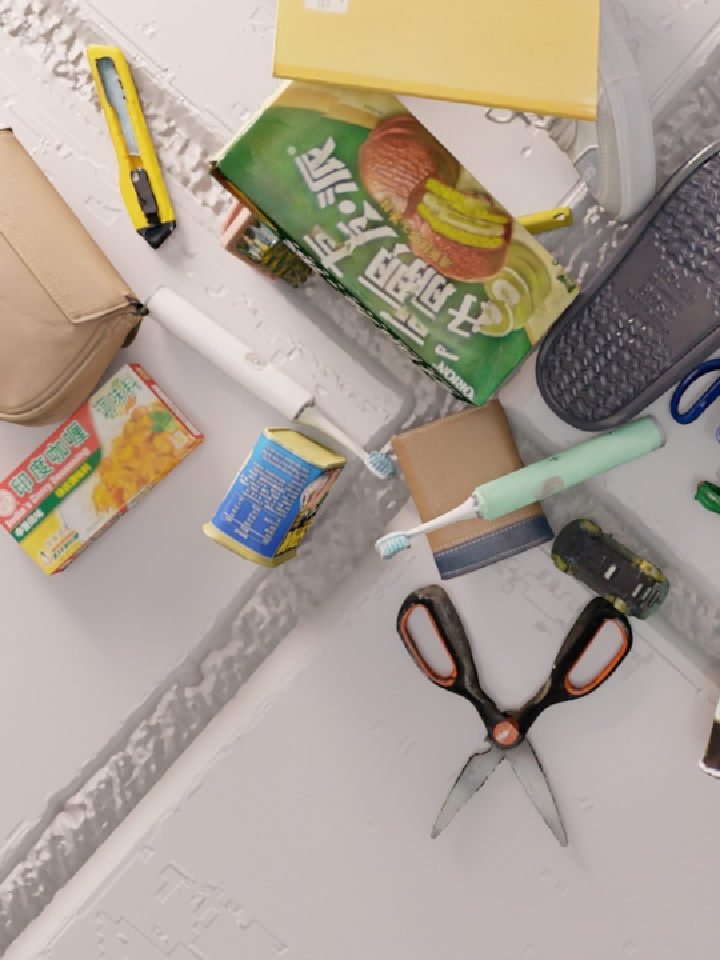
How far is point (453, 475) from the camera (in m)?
0.89
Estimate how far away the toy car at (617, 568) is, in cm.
89.8
